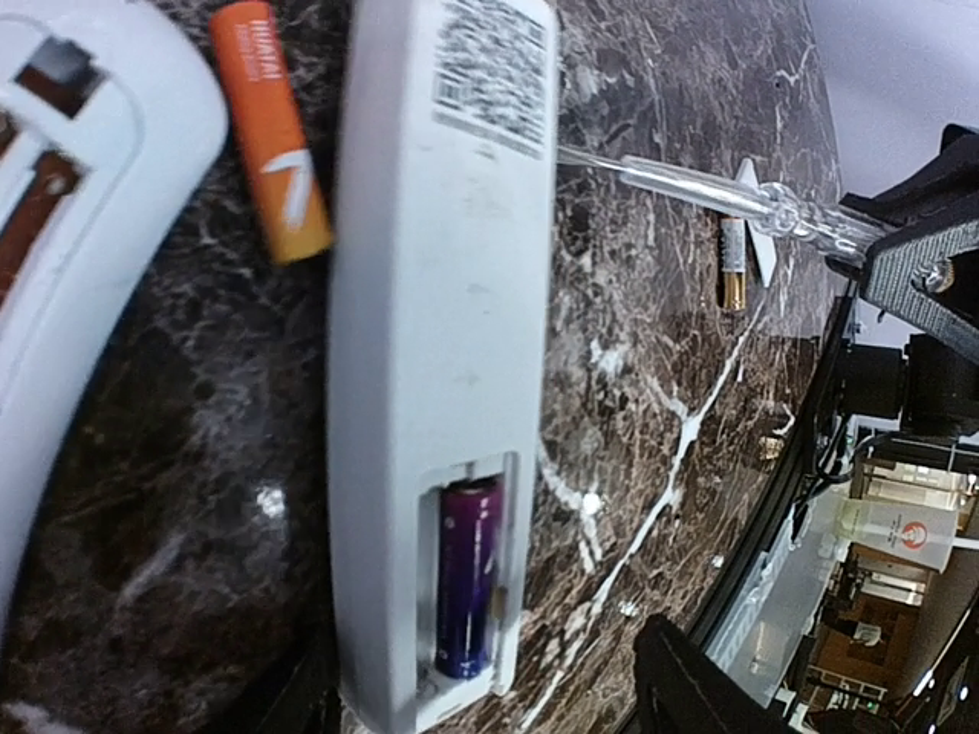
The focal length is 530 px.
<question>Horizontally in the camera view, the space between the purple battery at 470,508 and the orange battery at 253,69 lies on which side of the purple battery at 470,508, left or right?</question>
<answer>Left.</answer>
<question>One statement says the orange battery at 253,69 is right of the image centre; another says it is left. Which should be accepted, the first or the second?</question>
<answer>The second.</answer>
